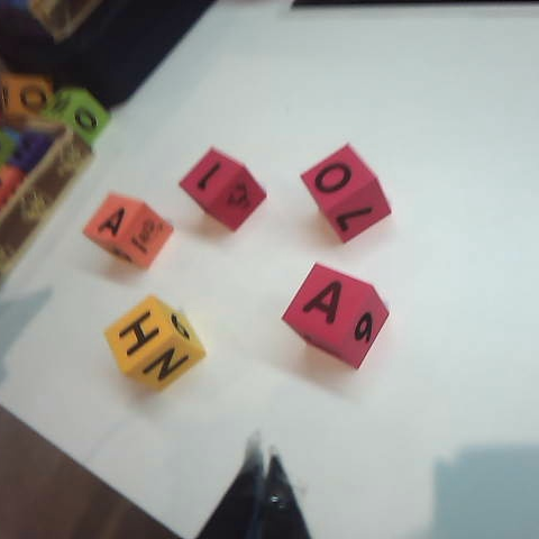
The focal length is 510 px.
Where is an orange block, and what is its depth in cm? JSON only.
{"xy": [125, 227], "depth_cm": 47.5}
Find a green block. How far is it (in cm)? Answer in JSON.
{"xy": [73, 106], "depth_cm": 62.7}
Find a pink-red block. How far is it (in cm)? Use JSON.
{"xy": [337, 311], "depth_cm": 35.0}
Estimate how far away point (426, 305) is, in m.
0.384
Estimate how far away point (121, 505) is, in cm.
124.2
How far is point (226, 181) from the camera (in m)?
0.458
